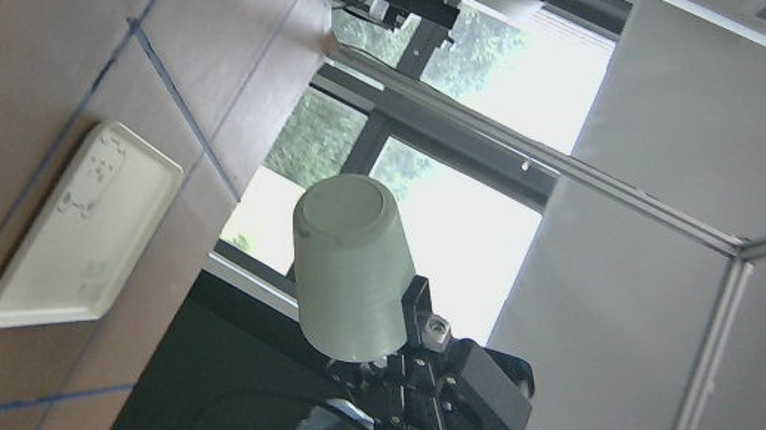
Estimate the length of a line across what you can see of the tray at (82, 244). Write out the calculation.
Actual span ≈ 23.0 cm
Opposite edges: (34, 325), (147, 141)
Apparent span = √((147 − 34)² + (325 − 141)²) = 216 px
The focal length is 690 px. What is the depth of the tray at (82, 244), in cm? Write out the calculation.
Depth = focal length × actual span ÷ apparent span = 690 × 23.0 ÷ 216 = 73.5 cm
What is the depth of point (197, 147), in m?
0.996
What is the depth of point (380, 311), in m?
0.443
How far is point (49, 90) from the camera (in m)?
0.568
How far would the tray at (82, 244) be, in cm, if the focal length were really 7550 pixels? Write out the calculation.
Depth = focal length × actual span ÷ apparent span = 7550 × 23.0 ÷ 216 = 803.9 cm
